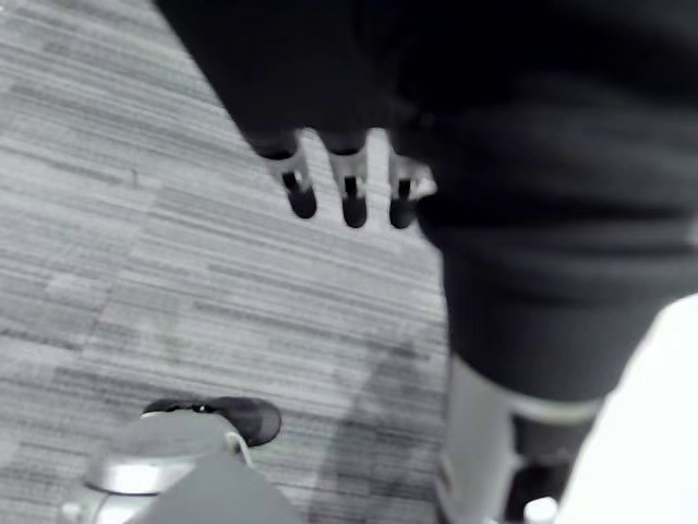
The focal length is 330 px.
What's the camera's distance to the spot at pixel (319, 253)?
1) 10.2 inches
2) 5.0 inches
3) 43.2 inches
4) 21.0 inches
4)

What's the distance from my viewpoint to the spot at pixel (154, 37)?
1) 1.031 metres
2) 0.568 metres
2)

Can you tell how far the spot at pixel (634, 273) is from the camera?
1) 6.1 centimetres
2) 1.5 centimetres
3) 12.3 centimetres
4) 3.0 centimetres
1)

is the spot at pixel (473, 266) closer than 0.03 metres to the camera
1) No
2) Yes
1)

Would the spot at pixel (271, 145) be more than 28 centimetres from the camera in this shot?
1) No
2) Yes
1)

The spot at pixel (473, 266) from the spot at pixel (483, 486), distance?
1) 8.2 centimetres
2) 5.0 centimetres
1)

